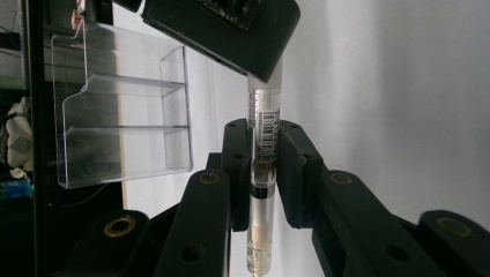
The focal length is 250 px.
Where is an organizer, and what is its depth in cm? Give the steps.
Position in the image: (119, 77)
Opposite edges: (116, 28), (125, 179)
Span in the image = sqrt((125 - 116)**2 + (179 - 28)**2) = 151 px
True span ~ 12.3 cm
Depth = focal length * true span / span in the image = 250 * 12.3 / 151 = 20.4 cm
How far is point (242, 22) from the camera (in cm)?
6.8
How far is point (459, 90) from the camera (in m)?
0.097
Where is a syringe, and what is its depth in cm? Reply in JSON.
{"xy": [264, 91], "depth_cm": 8.1}
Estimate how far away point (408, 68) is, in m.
0.109
